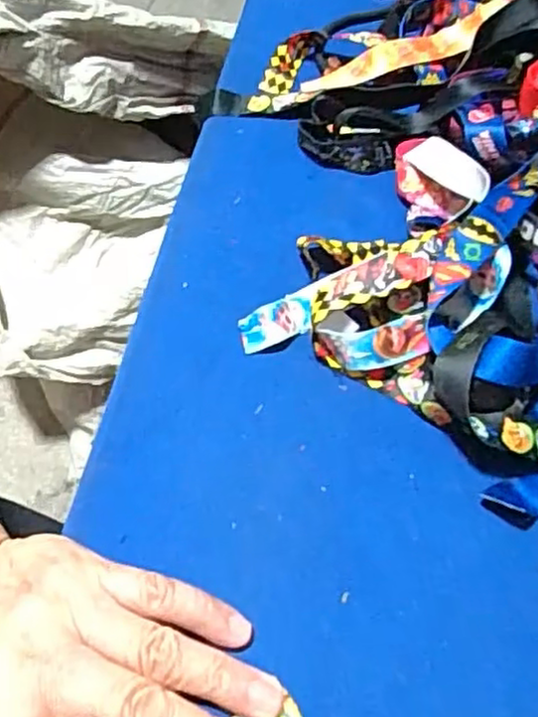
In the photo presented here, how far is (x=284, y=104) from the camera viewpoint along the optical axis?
1.455 feet

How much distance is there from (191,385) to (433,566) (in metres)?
0.14

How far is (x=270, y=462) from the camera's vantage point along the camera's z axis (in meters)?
0.33

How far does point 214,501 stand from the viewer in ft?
1.05

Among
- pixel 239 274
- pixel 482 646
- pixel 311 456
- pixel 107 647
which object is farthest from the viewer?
pixel 239 274

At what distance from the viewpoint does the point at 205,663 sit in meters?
0.27

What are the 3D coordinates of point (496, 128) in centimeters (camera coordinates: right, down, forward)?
(11.6, -11.9, 35.5)

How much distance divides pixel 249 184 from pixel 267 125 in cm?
5.0

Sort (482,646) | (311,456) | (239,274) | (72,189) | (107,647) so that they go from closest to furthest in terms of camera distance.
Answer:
(107,647)
(482,646)
(311,456)
(239,274)
(72,189)

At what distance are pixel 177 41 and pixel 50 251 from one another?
1.175 feet

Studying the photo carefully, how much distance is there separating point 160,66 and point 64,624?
31.10 inches

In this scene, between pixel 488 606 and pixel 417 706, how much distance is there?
0.05m

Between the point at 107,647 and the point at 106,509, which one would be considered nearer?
the point at 107,647

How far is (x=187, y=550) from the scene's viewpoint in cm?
31.0

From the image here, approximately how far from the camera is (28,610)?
0.26m

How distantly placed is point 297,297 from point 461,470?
11.6cm

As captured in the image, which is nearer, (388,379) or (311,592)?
(311,592)

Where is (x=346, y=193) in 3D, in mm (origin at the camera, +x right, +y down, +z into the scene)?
(46, -100, 411)

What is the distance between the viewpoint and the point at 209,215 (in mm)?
401

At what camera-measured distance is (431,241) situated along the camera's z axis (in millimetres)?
344

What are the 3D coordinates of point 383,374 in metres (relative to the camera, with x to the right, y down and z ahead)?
(0.057, 0.007, 0.350)

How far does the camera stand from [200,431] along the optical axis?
1.109ft

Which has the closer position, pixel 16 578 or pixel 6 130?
pixel 16 578
